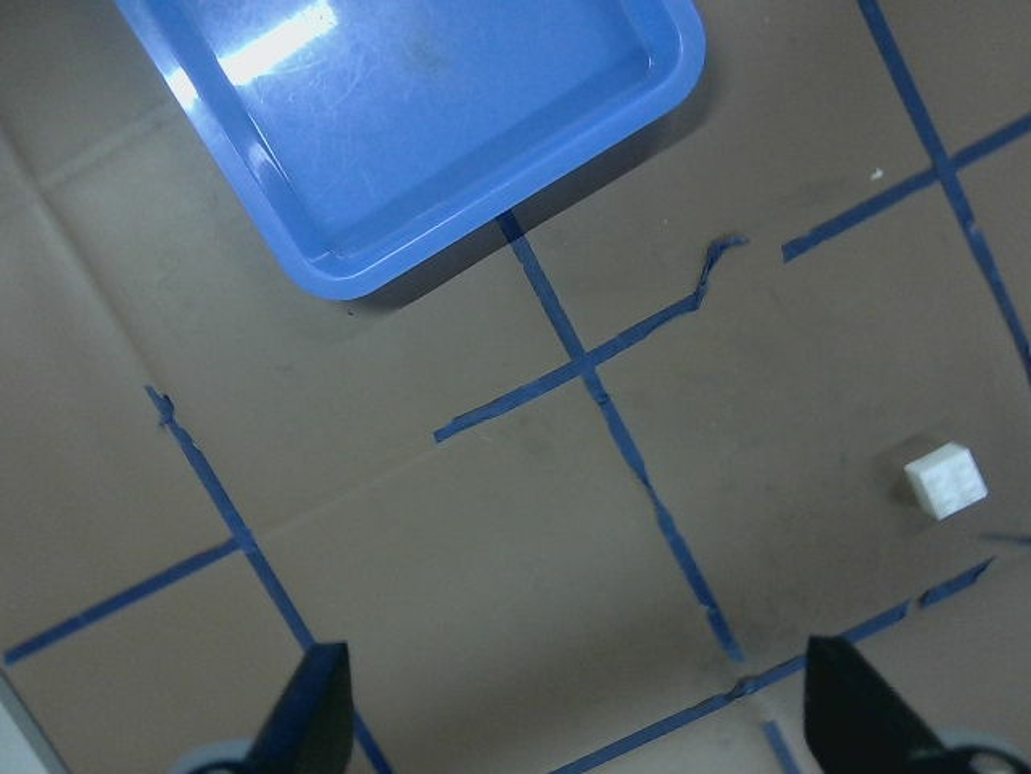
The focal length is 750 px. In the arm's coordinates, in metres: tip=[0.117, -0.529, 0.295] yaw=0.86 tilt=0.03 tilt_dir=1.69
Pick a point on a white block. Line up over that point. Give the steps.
White block: at (946, 479)
Where the gripper would land: (530, 437)
Gap right in the image ≈ 0.243 m
Gap up in the image ≈ -0.028 m
Image right, in the arm's axes = (cos(yaw), sin(yaw)) = (cos(0.86), sin(0.86)) = (0.652, 0.758)
Image up, in the arm's axes = (-sin(yaw), cos(yaw)) = (-0.758, 0.652)
Move = gap right · image right + gap up · image up = 0.243 · (0.652, 0.758) + (-0.028) · (-0.758, 0.652) = (0.180, 0.166) m
Goal = tip + move = (0.117, -0.529) + (0.180, 0.166) = (0.297, -0.363) m
Distance to move = √(0.180² + 0.166²) = 0.245 m
Already lined up (within 0.02 m)? 0.245 ≥ 0.02, so no
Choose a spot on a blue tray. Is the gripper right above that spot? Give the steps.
Blue tray: at (374, 128)
Where the gripper would land: (530, 437)
Gap right in the image ≈ -0.086 m
Gap up in the image ≈ 0.186 m
Image right, in the arm's axes = (cos(yaw), sin(yaw)) = (cos(0.86), sin(0.86)) = (0.652, 0.758)
Image up, in the arm's axes = (-sin(yaw), cos(yaw)) = (-0.758, 0.652)
Move = gap right · image right + gap up · image up = -0.086 · (0.652, 0.758) + 0.186 · (-0.758, 0.652) = (-0.197, 0.056) m
Goal = tip + move = (0.117, -0.529) + (-0.197, 0.056) = (-0.080, -0.473) m
Distance to move = √((-0.197)² + 0.056²) = 0.205 m
Lined up (within 0.02 m)? 0.205 ≥ 0.02, so no
